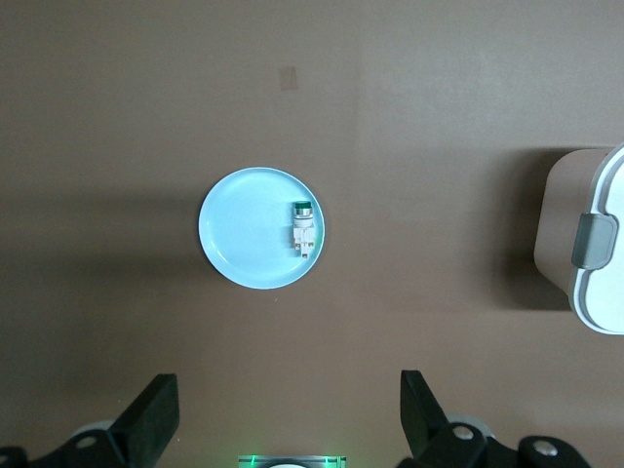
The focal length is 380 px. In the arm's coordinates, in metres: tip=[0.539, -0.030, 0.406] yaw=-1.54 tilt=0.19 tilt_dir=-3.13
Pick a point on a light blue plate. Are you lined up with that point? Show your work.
Light blue plate: at (246, 214)
Where the gripper would land: (308, 206)
Offset right in the image ≈ -0.093 m
Offset up in the image ≈ -0.013 m
Image right, in the arm's axes = (cos(yaw), sin(yaw)) = (cos(-1.54), sin(-1.54)) = (0.031, -1.000)
Image up, in the arm's axes = (-sin(yaw), cos(yaw)) = (1.000, 0.031)
Move = offset right × image right + offset up × image up = -0.093 × (0.031, -1.000) + (-0.013) × (1.000, 0.031) = (-0.016, 0.093) m
Target = tip + move = (0.539, -0.030) + (-0.016, 0.093) = (0.523, 0.063) m
Distance to move = √((-0.016)² + 0.093²) = 0.094 m
Lined up (within 0.02 m)? 0.094 ≥ 0.02, so no
